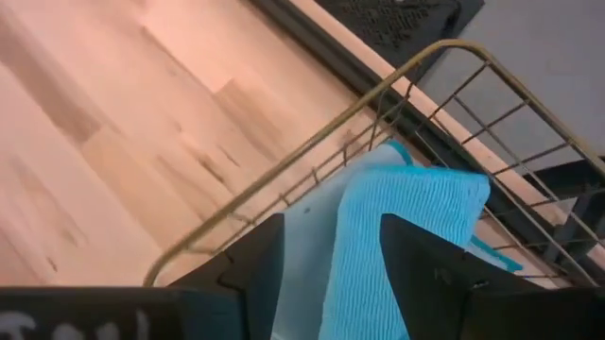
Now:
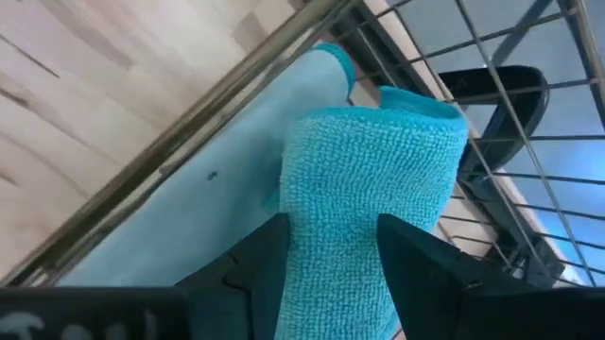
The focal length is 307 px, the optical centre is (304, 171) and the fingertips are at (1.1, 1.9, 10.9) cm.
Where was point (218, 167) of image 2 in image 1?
[309, 205]
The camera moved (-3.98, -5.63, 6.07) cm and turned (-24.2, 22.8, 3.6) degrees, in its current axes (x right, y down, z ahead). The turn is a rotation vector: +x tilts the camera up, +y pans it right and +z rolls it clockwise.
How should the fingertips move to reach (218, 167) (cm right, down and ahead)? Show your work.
Same point in image 1: (309, 205)
Lens distortion: small
Without the rotation = (309, 205) rotated by (24.2, -22.8, -3.6) degrees = (174, 71)
Shift in y = 71 − 167 = -96 px
Pixels from centre = 71 − 171 = -100 px
Depth = (focal length × move down − pixels from centre × move ahead) ÷ shift = (307 × (-5.63) − (-100) × 6.07) ÷ (-96) = (-1728.41 − (-607)) ÷ (-96) = -1121.41 ÷ (-96) = 11.7 cm
Right of the camera = (x − centre x) × depth ÷ focal length = (218 − 304) × 11.7 ÷ 307 = -3.3 cm
Down from the camera = (y − centre y) × depth ÷ focal length = (167 − 171) × 11.7 ÷ 307 = -0.2 cm
Offset = (right, down, depth) − fingertips = (-3.3, -0.2, 11.7) − (1.1, 1.9, 10.9) = (-4.4, -2.1, 0.8) cm
Between the fingers? maybe
